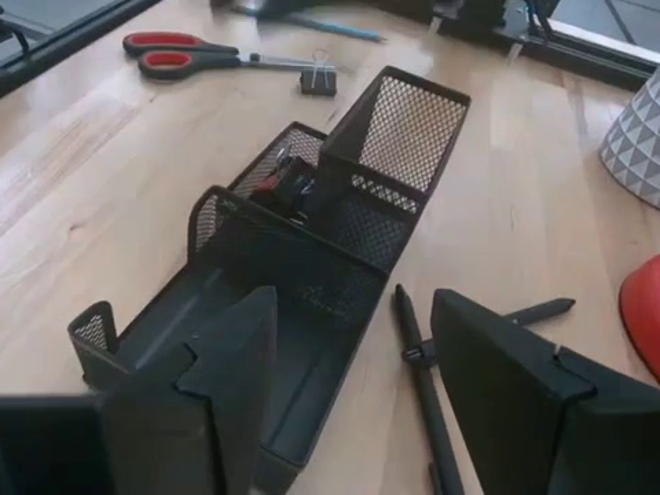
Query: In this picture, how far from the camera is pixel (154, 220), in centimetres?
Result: Estimated at 26.8 centimetres.
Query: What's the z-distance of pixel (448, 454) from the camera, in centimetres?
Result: Roughly 20.8 centimetres from the viewpoint.
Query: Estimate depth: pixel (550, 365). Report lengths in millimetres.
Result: Somewhere near 70 millimetres.
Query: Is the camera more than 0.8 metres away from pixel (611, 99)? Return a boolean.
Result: false
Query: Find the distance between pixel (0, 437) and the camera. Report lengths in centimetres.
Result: Roughly 3.4 centimetres.
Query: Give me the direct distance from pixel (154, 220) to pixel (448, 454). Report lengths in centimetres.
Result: Just about 20.6 centimetres.
